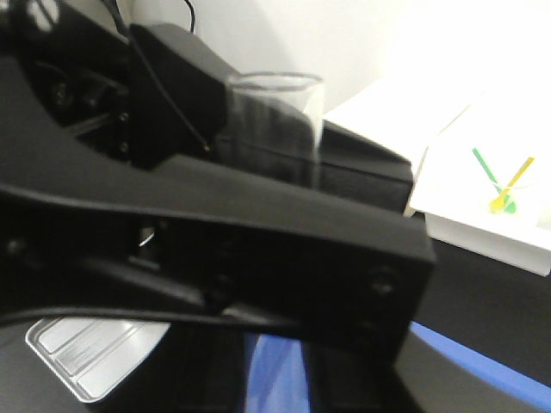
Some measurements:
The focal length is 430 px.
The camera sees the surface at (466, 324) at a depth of 428 mm.
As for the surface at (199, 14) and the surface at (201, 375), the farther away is the surface at (199, 14).
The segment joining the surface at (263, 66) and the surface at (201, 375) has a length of 842 mm.
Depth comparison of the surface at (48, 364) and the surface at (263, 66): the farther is the surface at (263, 66).
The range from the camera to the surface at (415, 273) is 63 mm.
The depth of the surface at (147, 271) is 69 mm.
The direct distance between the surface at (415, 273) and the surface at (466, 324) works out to 419 mm.
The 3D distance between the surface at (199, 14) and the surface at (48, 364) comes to 742 mm.
